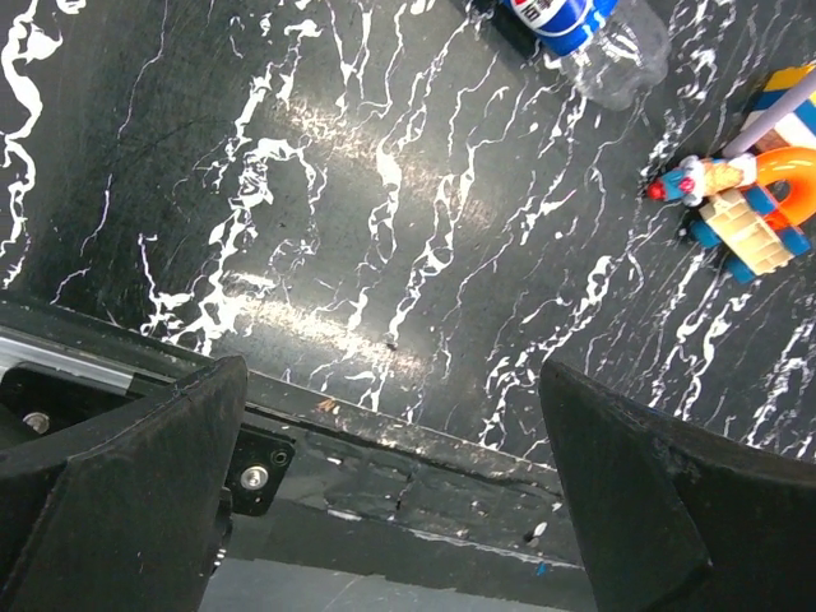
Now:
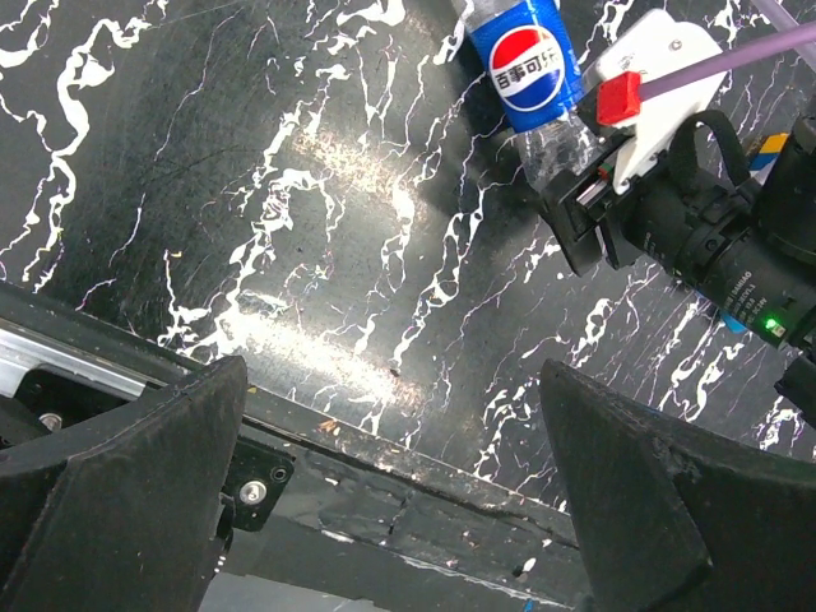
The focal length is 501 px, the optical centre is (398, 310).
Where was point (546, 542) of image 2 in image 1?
[556, 506]
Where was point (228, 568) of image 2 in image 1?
[235, 554]
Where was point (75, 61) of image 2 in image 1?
[18, 32]
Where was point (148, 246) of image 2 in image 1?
[120, 231]
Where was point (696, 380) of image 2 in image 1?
[703, 334]
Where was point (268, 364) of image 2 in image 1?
[259, 346]
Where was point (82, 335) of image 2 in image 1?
[61, 330]
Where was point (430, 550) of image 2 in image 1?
[439, 522]
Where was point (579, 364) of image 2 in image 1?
[582, 325]
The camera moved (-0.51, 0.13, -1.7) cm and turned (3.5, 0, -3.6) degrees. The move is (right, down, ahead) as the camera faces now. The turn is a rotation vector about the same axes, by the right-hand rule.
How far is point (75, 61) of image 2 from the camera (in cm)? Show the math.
In image 1: (18, 32)
Lens distortion: small
Corrected for the turn = (18, 32) rotated by (-3.5, 0, 3.6) degrees = (47, 49)
Shift in x = 47 - 75 = -28 px
Pixels from centre = 47 - 398 = -351 px
Depth = (focal length × move right - pixels from centre × move ahead) / shift = (501 × (-0.51) - (-351) × (-1.7)) / (-28) = (-255.51 - 596.7) / (-28) = -852.21 / (-28) = 30.4 cm
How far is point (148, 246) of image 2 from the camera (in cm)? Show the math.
In image 1: (120, 231)
Lens distortion: small
Corrected for the turn = (120, 231) rotated by (-3.5, 0, 3.6) degrees = (127, 245)
Shift in x = 127 - 148 = -21 px
Pixels from centre = 127 - 398 = -271 px
Depth = (focal length × move right - pixels from centre × move ahead) / shift = (501 × (-0.51) - (-271) × (-1.7)) / (-21) = (-255.51 - 460.7) / (-21) = -716.21 / (-21) = 34.1 cm
